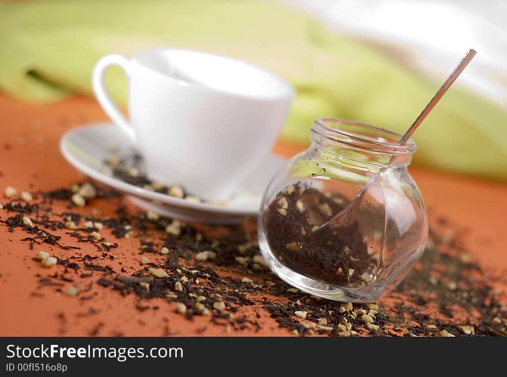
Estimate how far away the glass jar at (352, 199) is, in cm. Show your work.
Opposite edges: (342, 119), (342, 301)
Actual size ≈ 7.4 cm
Size in the image = 301 - 119 = 182 px
Focal length ≈ 1080 px
Distance = focal length * actual size / size in the image = 1080 * 7.4 / 182 = 43.9 cm
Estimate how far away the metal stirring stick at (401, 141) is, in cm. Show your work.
Opposite edges: (476, 51), (330, 225)
Actual size ≈ 9.3 cm
Size in the image = sqrt((476 - 330)^2 + (225 - 51)^2) = 227 px
Distance = focal length * actual size / size in the image = 1080 * 9.3 / 227 = 44.2 cm
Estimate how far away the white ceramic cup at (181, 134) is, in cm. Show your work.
Opposite edges: (92, 89), (293, 89)
Actual size ≈ 9.4 cm
Size in the image = 293 - 92 = 201 px
Distance = focal length * actual size / size in the image = 1080 * 9.4 / 201 = 50.5 cm
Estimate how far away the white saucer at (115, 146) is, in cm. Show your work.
Opposite edges: (59, 149), (266, 187)
Actual size ≈ 10.0 cm
Size in the image = sqrt((266 - 59)^2 + (187 - 149)^2) = 210 px
Distance = focal length * actual size / size in the image = 1080 * 10.0 / 210 = 51.4 cm
